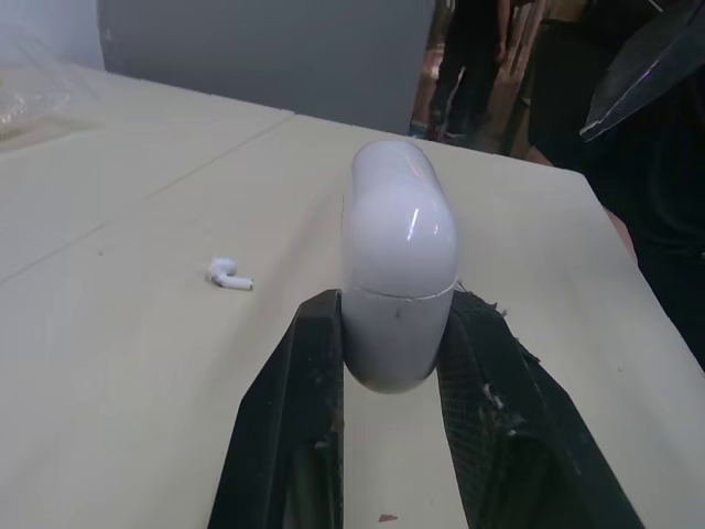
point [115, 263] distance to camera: 25.1 centimetres
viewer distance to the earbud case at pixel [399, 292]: 7.1 centimetres
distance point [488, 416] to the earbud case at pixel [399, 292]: 2.3 centimetres
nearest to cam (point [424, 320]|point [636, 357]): point [424, 320]
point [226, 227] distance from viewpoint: 30.8 centimetres
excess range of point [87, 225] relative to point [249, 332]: 6.3 centimetres
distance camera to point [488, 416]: 6.2 centimetres
